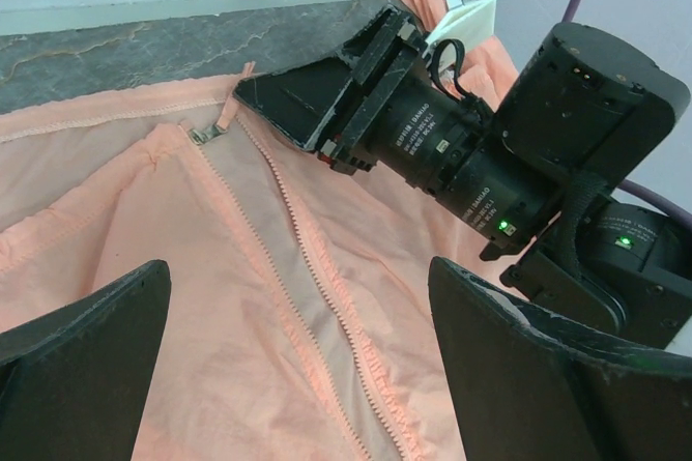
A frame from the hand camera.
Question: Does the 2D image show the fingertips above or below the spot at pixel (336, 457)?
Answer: Above.

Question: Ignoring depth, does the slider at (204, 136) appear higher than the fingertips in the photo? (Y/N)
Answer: Y.

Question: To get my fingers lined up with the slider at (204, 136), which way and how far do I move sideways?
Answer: 6.7 cm left.

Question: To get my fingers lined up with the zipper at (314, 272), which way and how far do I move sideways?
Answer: 1.0 cm right.

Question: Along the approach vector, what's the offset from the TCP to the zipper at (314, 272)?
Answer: 9.0 cm.

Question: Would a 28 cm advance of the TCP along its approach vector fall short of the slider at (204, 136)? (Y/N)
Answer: N.

